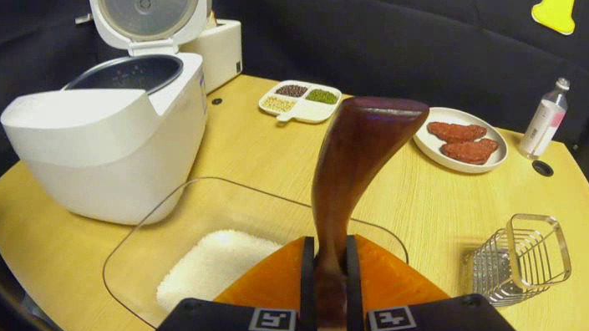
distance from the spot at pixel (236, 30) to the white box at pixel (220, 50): 9 cm
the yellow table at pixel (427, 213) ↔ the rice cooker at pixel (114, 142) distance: 38 cm
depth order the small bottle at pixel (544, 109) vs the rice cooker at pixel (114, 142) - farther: the small bottle
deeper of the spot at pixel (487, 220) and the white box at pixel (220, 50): the white box at pixel (220, 50)
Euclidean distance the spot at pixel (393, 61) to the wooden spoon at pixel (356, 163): 63 cm
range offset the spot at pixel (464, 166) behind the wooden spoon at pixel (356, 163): 28 cm
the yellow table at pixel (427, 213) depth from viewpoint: 33 cm
